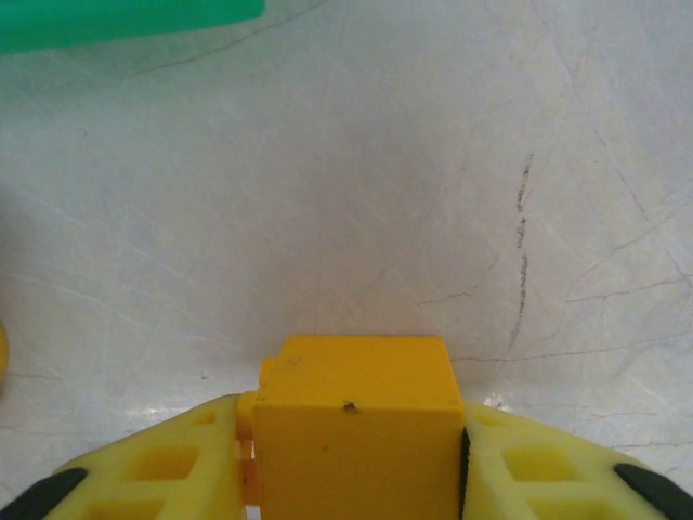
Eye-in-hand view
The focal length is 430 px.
When you look at this picture and think about how far things are from the camera, which would you say is nearer, point column 412, row 62 or point column 130, row 360?
Point column 412, row 62 is in front.

distance from camera to the yellow brick at column 357, row 416?
I'd estimate 3 in.

Along the viewing direction, how far away is point column 86, row 286?
Close to 4 in.

Could you check which is nearer to the camera, point column 386, row 482 or point column 164, row 185?
Point column 386, row 482 is closer to the camera.

